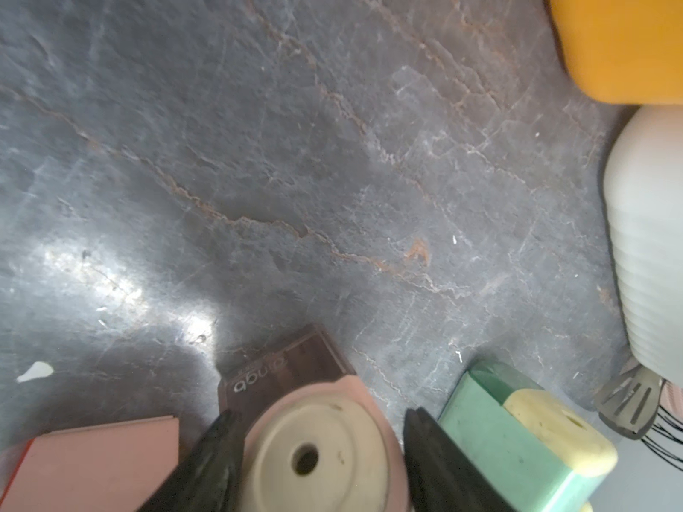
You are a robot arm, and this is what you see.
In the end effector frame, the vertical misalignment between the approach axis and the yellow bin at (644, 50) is 10.5 cm up.
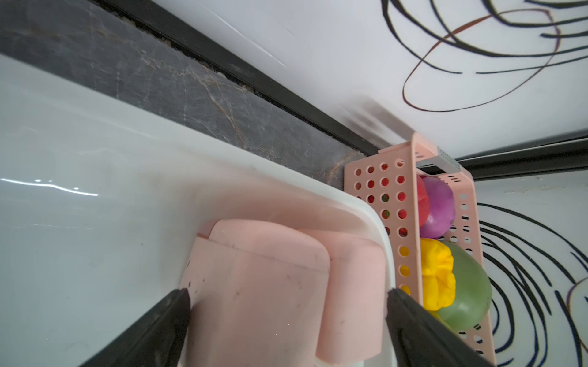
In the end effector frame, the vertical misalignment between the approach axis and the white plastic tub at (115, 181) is 3.6 cm up.
